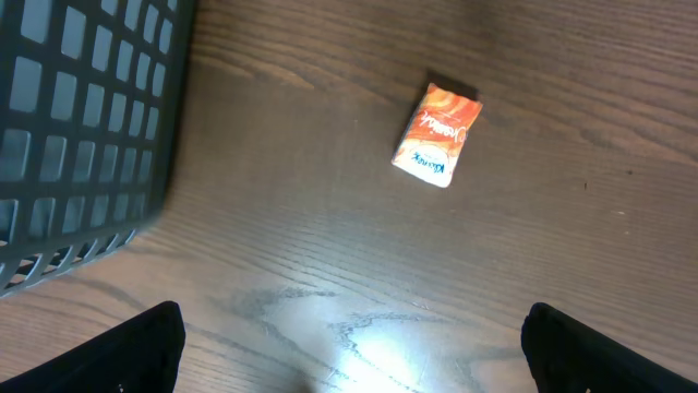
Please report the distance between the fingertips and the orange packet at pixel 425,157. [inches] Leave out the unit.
8.4
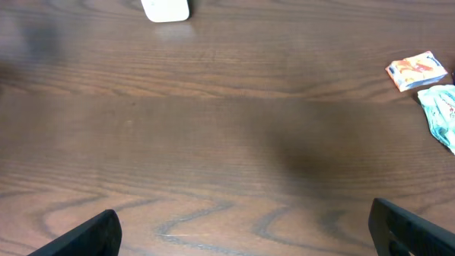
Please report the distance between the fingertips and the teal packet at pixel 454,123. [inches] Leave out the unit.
16.3
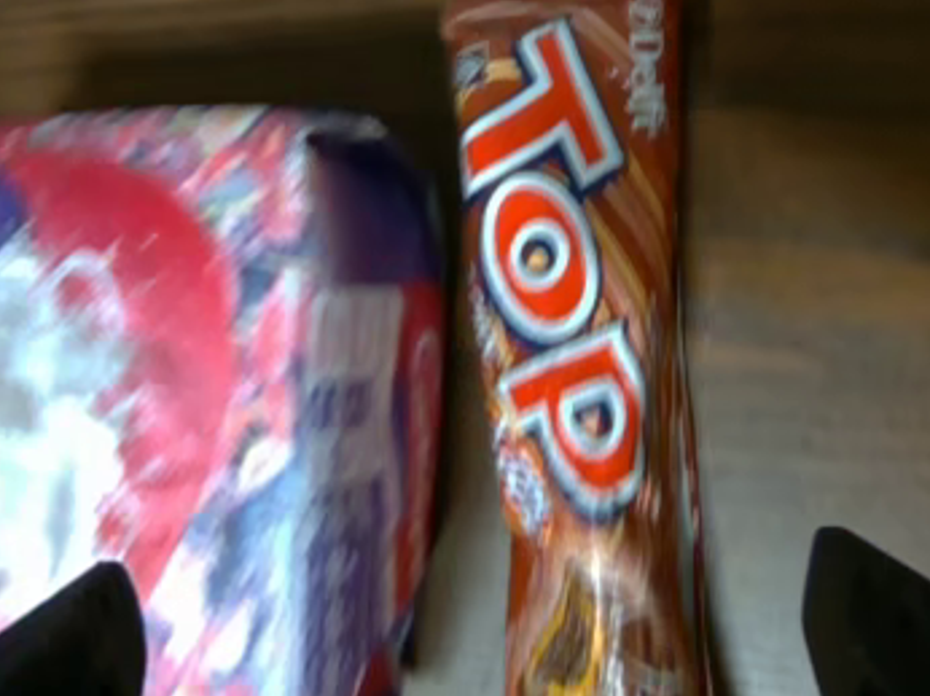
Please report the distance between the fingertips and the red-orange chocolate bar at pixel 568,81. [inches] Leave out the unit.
4.1
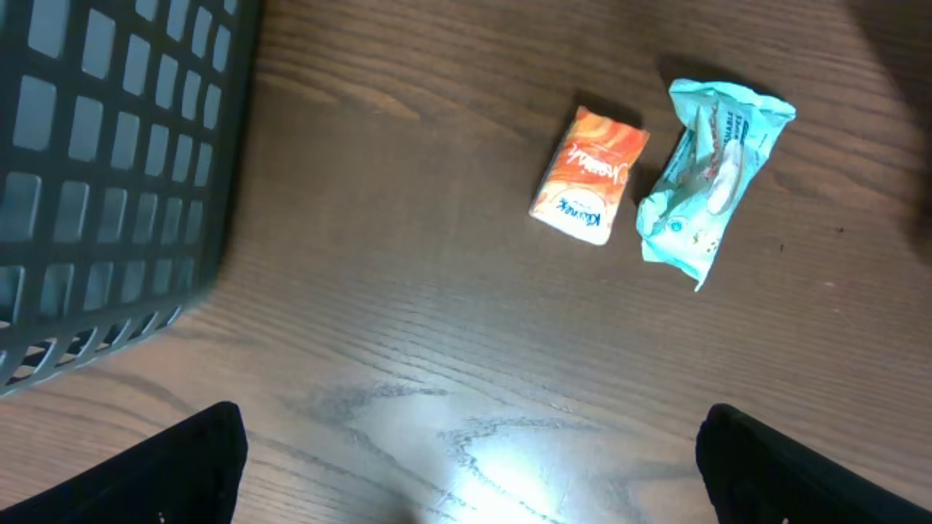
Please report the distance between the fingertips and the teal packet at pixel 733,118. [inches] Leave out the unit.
10.2
